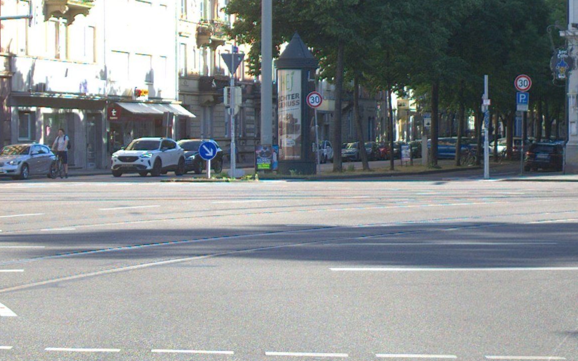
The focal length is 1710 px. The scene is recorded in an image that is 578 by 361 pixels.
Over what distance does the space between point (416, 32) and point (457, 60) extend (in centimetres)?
1089

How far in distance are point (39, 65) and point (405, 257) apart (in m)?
60.6

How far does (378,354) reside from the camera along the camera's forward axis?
1105cm

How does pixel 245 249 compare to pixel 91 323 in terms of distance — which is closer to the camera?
pixel 91 323

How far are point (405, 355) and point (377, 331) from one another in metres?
1.12

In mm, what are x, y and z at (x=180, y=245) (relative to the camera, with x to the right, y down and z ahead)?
(-1251, 747, 19813)

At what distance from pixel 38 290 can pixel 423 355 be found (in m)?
4.77

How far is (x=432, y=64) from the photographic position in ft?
261

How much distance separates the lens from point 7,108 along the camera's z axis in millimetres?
75095

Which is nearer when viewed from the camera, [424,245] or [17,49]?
[424,245]

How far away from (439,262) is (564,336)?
591 cm

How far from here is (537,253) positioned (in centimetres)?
1925

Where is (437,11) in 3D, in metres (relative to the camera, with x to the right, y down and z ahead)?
(5.99, -6.77, 69.03)

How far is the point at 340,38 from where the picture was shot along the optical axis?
231 ft

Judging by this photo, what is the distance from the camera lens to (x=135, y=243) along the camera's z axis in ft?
65.9

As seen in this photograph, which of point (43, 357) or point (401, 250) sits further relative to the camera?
point (401, 250)

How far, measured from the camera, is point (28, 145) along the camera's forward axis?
67.5m

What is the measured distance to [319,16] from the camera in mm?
68429

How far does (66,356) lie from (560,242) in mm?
11216

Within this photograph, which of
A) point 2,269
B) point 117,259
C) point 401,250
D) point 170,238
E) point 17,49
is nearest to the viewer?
point 2,269

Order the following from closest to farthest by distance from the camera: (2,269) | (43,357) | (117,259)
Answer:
(43,357) → (2,269) → (117,259)

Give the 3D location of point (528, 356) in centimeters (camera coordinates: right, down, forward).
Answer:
(155, 113, 1117)

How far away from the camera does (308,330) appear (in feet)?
40.5
